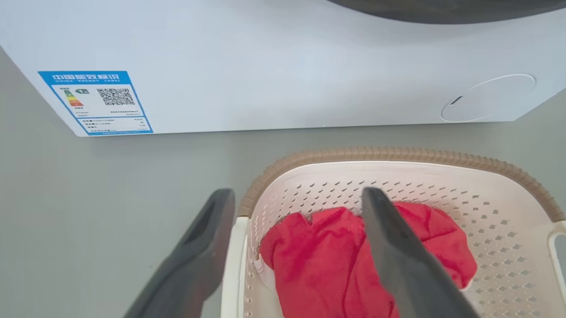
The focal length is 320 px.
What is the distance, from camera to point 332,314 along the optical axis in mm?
320

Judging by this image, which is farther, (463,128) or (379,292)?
(463,128)

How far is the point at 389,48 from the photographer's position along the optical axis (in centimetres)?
30.1

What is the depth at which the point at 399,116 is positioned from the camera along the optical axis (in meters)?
0.42

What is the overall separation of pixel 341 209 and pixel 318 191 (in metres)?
0.05

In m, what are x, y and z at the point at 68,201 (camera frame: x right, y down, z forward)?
(-0.235, 0.047, 0.361)

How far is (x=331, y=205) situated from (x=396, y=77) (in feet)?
0.52

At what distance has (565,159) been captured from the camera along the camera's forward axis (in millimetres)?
516

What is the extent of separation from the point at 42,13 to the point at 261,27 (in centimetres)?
16.2

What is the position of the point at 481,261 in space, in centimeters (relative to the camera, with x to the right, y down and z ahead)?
(23.2, 12.0, 35.2)

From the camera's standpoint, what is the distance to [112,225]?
0.36 meters

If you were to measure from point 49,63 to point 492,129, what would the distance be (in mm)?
591

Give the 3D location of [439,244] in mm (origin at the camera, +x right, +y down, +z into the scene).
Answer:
(157, 86, 310)

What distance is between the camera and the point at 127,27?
0.27 meters

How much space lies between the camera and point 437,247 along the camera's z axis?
0.31 m

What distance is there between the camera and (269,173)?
279mm

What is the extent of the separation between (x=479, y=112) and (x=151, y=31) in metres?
0.43

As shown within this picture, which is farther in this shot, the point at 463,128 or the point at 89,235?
the point at 463,128

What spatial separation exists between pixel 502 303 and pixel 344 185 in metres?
0.21

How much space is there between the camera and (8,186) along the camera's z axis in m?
0.35
